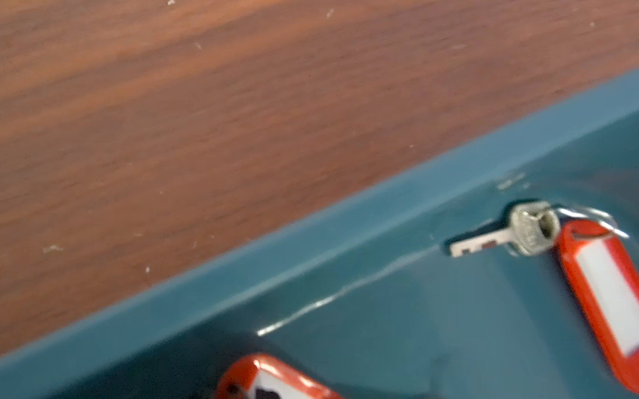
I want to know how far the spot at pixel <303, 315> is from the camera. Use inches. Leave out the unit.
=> 4.4
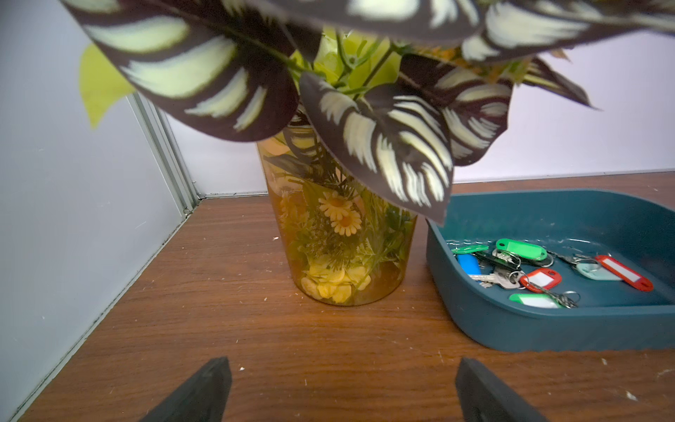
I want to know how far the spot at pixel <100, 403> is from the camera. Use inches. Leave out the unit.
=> 7.3
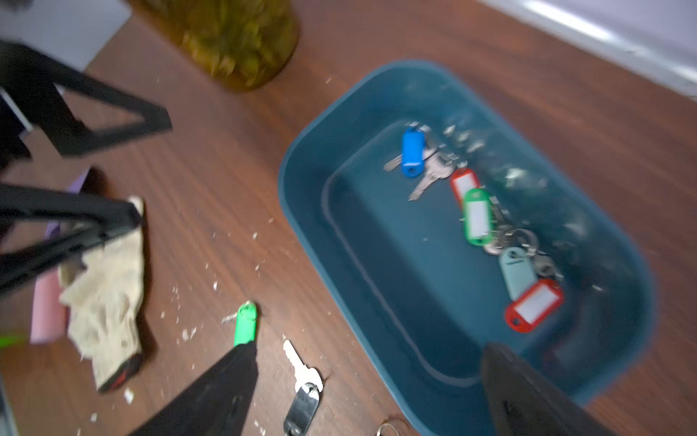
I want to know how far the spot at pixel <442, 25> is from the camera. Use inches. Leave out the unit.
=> 11.3
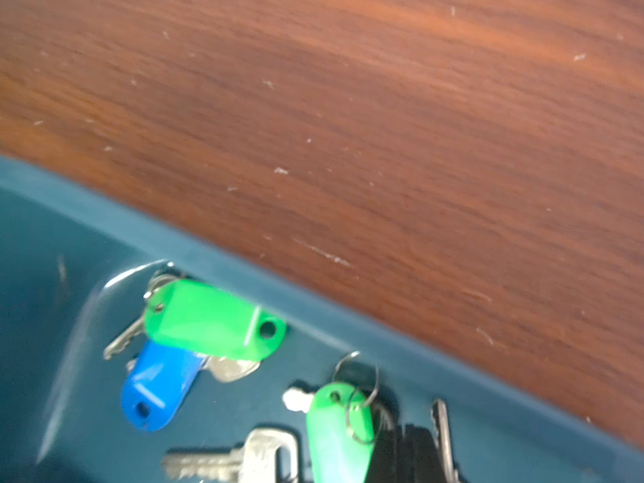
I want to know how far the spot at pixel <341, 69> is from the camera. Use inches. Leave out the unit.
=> 5.6
